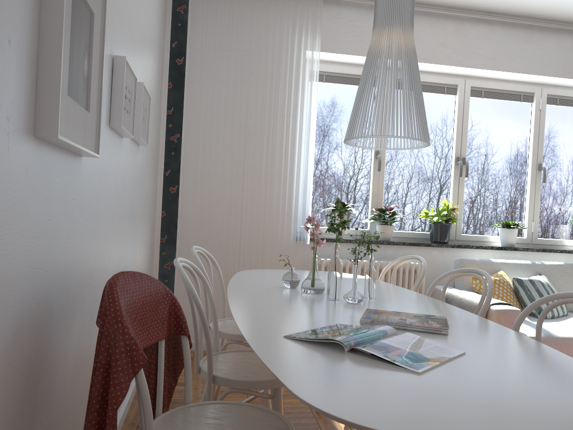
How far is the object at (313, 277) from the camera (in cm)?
219.0
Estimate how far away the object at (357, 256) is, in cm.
197.7
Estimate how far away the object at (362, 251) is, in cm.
212.5
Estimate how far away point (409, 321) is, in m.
1.62
